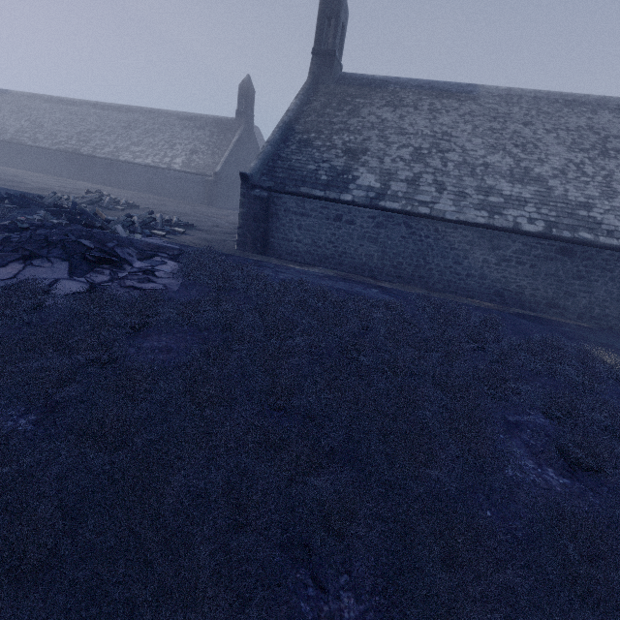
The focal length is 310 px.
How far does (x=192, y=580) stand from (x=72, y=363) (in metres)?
3.30

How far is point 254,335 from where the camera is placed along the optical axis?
19.5ft

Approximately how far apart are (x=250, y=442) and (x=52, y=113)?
52.6 m

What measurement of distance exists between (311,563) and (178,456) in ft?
5.36

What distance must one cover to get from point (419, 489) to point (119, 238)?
36.6 feet

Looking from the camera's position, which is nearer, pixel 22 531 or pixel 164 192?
pixel 22 531

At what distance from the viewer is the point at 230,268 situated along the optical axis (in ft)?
31.4

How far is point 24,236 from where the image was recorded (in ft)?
27.4

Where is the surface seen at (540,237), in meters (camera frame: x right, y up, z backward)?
(8.23, 2.58, -11.09)

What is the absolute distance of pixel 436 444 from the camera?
3.82m

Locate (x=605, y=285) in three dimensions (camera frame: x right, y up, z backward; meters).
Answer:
(10.59, 0.88, -11.09)

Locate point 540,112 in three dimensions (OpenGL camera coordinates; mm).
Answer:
(10547, 9037, -14211)

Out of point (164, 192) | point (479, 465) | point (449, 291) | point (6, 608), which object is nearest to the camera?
point (6, 608)

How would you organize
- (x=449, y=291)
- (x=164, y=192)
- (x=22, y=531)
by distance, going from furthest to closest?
(x=164, y=192) → (x=449, y=291) → (x=22, y=531)

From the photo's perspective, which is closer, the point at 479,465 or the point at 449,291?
the point at 479,465

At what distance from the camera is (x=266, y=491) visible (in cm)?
298

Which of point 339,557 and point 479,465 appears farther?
point 479,465

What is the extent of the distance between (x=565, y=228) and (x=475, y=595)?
12697 mm

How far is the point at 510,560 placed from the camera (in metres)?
2.79

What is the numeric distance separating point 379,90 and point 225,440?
1816 centimetres

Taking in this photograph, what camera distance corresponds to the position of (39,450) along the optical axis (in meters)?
2.91

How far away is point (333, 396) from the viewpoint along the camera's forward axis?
14.2 ft

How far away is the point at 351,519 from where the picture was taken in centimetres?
277
